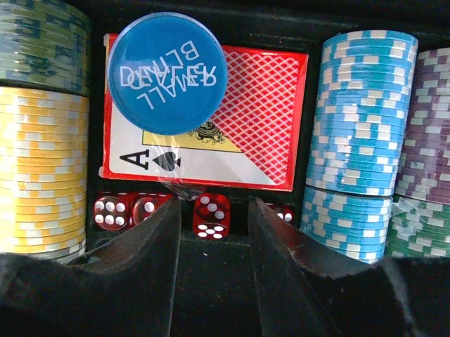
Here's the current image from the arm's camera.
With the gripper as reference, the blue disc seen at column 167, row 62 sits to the left.
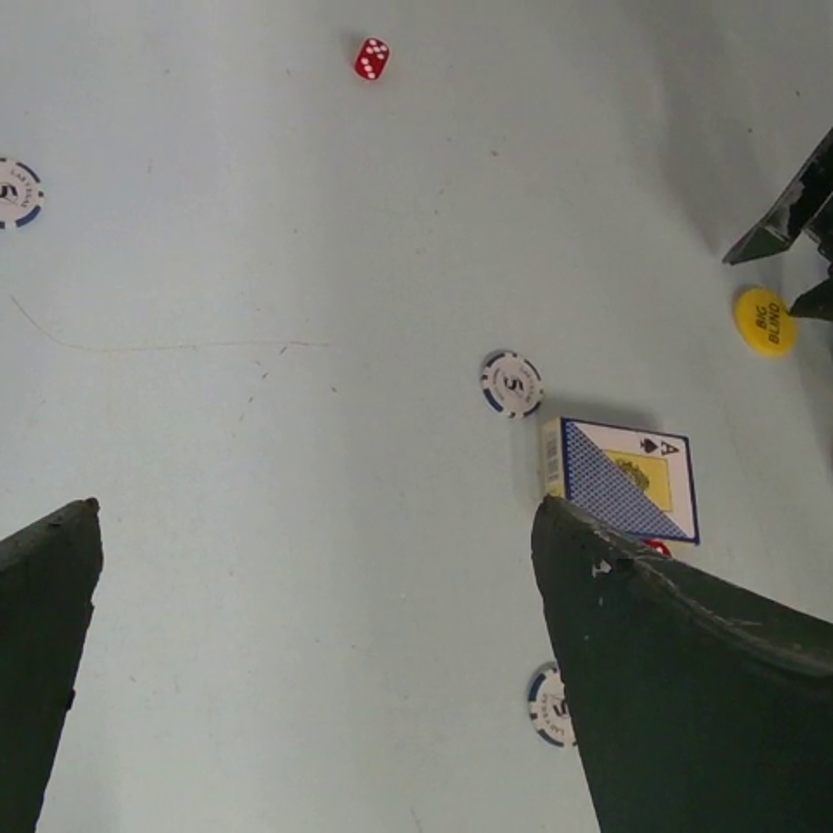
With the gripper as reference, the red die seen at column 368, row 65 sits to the right.
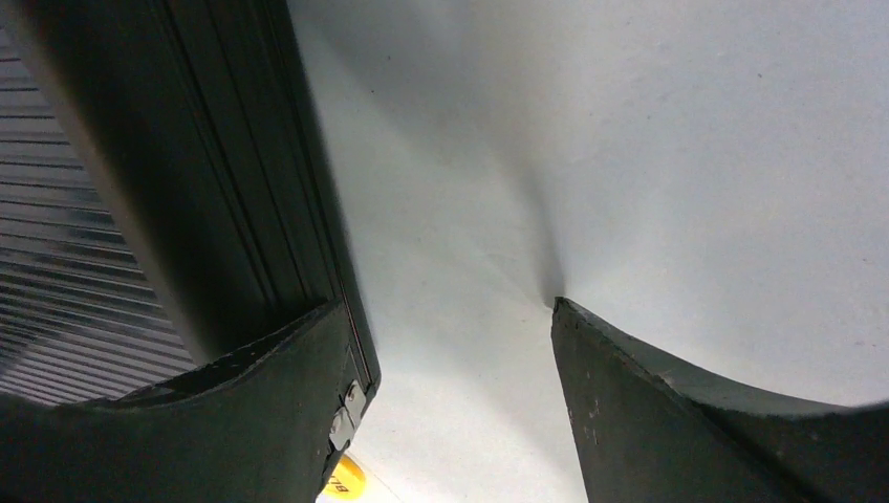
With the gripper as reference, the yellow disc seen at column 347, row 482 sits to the left.
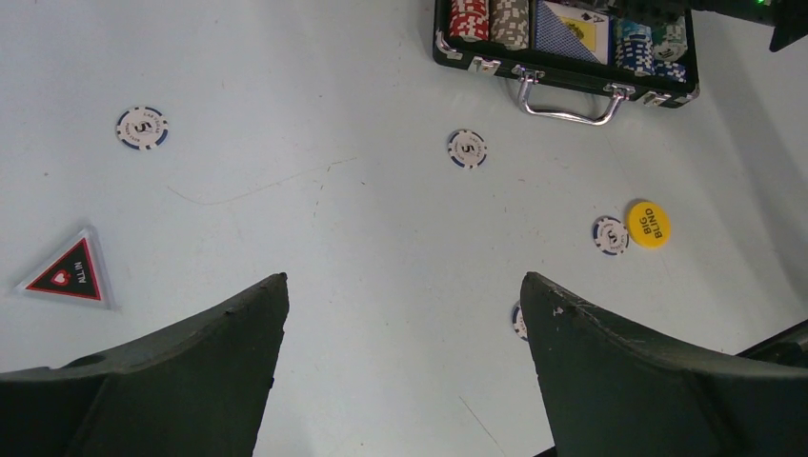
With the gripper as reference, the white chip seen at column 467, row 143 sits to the right.
